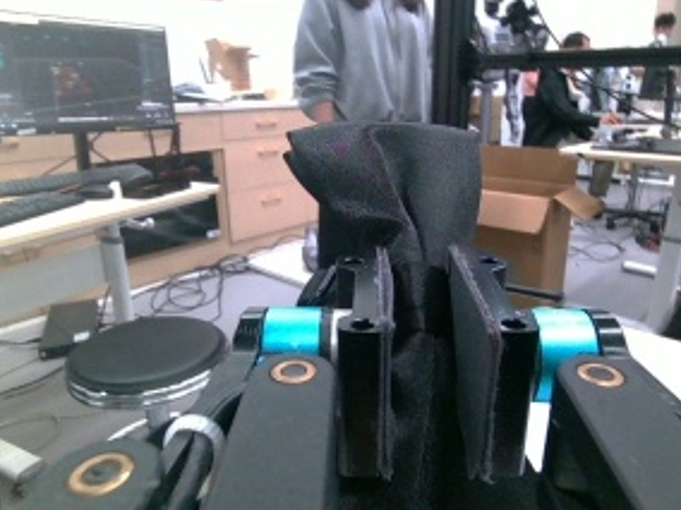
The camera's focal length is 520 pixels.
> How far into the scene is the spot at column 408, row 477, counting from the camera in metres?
Maybe 0.09 meters.
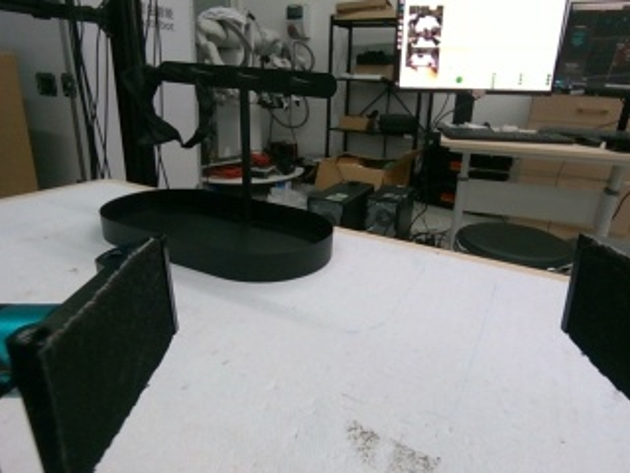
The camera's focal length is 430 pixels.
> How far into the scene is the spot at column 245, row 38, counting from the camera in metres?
Maybe 2.87 meters.
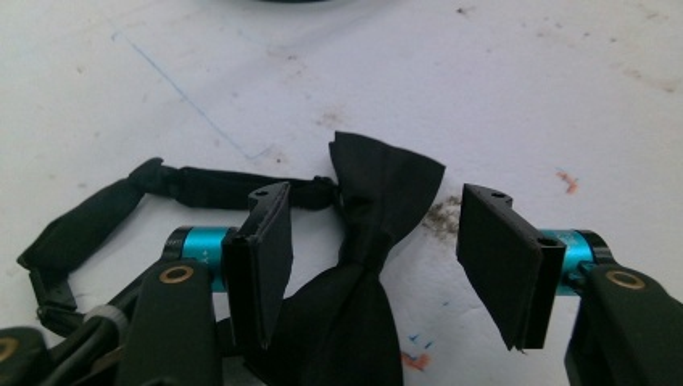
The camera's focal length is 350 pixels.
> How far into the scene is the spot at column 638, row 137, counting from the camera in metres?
Maybe 0.16 meters.
